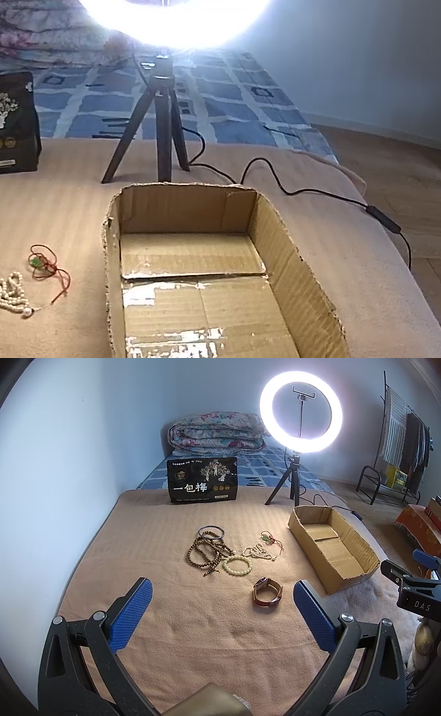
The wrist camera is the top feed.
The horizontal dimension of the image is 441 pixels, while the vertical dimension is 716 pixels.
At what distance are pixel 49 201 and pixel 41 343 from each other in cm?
23.7

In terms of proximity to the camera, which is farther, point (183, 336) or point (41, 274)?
point (41, 274)

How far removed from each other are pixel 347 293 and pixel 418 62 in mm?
1774

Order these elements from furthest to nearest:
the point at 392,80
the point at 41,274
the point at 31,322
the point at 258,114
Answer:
the point at 392,80
the point at 258,114
the point at 41,274
the point at 31,322

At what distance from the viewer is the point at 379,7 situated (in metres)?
1.63

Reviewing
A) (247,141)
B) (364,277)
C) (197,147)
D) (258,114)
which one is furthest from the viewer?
(258,114)

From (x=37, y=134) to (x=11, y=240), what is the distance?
201 mm

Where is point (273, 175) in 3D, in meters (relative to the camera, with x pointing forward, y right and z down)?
(0.633, 0.085, -0.007)

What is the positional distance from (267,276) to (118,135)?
433 millimetres

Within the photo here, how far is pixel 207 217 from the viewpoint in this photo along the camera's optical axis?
18.16 inches

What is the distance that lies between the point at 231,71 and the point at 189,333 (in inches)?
43.10

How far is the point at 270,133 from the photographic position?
827 millimetres

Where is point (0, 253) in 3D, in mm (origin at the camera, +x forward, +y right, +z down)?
(389, -248, 77)

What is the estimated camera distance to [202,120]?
835 millimetres

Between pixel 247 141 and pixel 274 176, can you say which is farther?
pixel 247 141

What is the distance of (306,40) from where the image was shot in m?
1.70

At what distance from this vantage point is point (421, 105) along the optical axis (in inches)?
74.55

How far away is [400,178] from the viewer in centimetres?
154.7

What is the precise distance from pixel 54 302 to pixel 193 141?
0.42 meters

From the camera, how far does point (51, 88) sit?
938 millimetres

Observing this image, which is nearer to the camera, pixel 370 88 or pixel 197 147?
pixel 197 147

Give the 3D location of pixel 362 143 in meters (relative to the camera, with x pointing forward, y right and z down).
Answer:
(1.815, 0.683, -0.190)

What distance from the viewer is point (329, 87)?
6.005 feet
